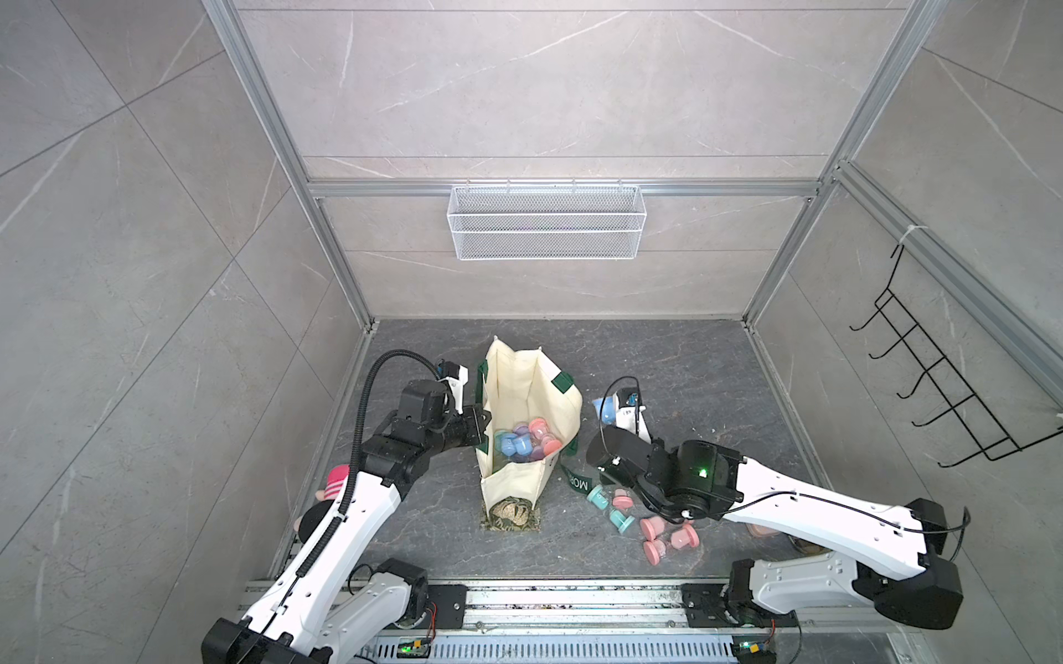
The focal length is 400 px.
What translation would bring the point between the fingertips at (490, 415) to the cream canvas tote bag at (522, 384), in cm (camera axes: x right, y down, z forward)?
5.3, -4.4, 18.4
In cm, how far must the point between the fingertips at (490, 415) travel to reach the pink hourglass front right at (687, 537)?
46.9
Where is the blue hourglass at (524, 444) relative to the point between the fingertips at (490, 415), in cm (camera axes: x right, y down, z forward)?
6.2, 7.6, 8.6
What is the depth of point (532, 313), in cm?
126.0
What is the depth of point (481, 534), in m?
0.84
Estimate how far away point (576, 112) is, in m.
0.82
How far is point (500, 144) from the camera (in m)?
0.88
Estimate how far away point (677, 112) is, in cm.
82.2
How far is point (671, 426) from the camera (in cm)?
100.0
